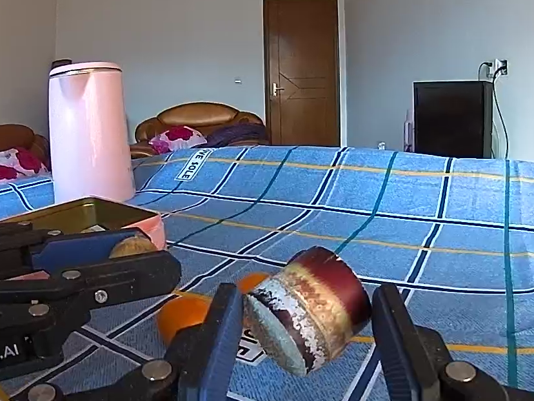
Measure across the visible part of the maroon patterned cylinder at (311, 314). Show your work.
Real span: about 3.1 cm
Endpoints: (278, 273), (341, 352)
Span in pixels = sqrt((341 - 278)^2 + (352 - 273)^2) = 101 px
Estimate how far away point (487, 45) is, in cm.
172.2
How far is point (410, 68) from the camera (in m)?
2.71
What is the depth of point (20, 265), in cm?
14.8
